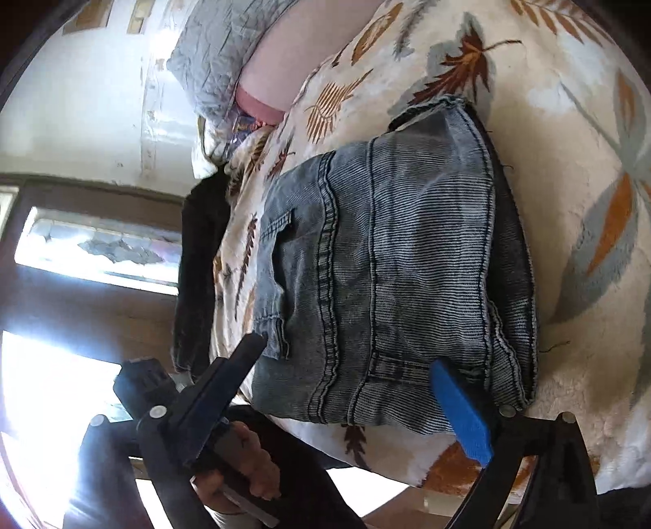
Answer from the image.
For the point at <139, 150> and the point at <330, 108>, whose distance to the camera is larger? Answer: the point at <139, 150>
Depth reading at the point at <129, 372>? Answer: 17.0 centimetres
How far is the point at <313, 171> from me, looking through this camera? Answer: 16.4 centimetres
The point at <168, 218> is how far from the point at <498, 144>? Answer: 150.9 centimetres
